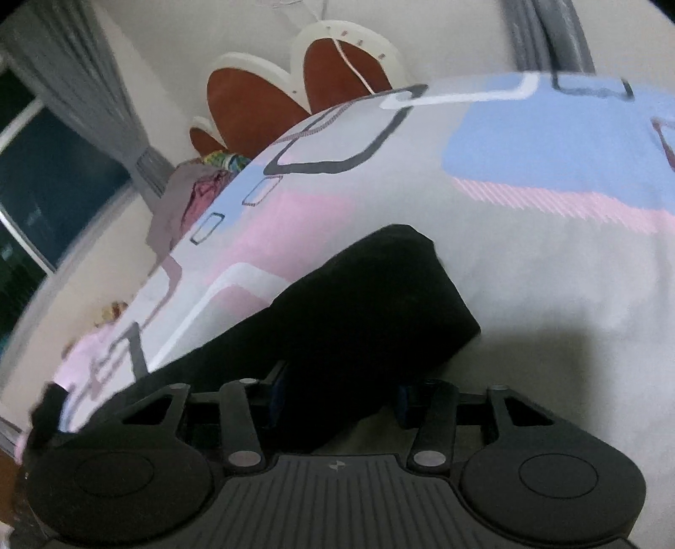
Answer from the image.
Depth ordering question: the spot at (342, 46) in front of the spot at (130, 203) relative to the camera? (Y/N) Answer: Y
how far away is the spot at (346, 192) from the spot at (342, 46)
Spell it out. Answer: fifty-nine centimetres
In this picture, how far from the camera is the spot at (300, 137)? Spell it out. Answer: fifty-five centimetres
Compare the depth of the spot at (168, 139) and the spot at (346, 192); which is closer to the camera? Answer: the spot at (346, 192)
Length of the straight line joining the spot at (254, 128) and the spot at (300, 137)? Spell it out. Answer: sixty-nine centimetres
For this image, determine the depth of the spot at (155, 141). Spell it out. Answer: one hundred thirty-eight centimetres
